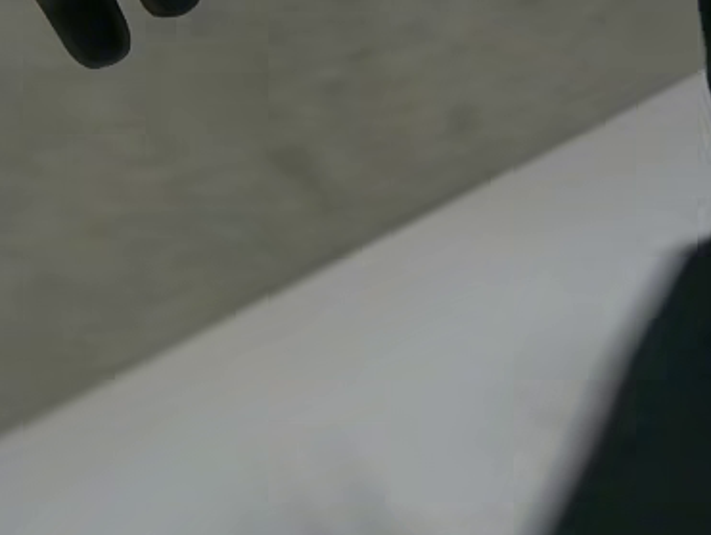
For this photo, is pixel (x=183, y=511) or pixel (x=512, y=238) closer to the camera?
Answer:
Weighing pixel (x=183, y=511) against pixel (x=512, y=238) for camera distance, the nearer is pixel (x=183, y=511).
Pixel (x=276, y=261) is how far from the camera?
Answer:
From the viewpoint of this photo, pixel (x=276, y=261) is 70.6 cm away.
Please report the distance between the lens and pixel (x=16, y=296).
Answer:
Pixel (x=16, y=296) has a depth from the camera of 62.8 cm.
What's the distance to pixel (x=230, y=309) from the camera position?
Answer:
From the look of it, pixel (x=230, y=309) is 69.6 cm from the camera.
how far away is pixel (x=188, y=167) from the camera in this shot
Answer:
The distance between the camera and pixel (x=188, y=167) comes out to 66.0 cm.
What's the camera depth reading for pixel (x=353, y=232)?
Answer:
From the lens, pixel (x=353, y=232) is about 72.9 cm away.
How much is the distance from pixel (x=353, y=232) to pixel (x=230, y=309)?
Answer:
The direct distance between pixel (x=353, y=232) and pixel (x=230, y=309) works out to 13.7 cm.
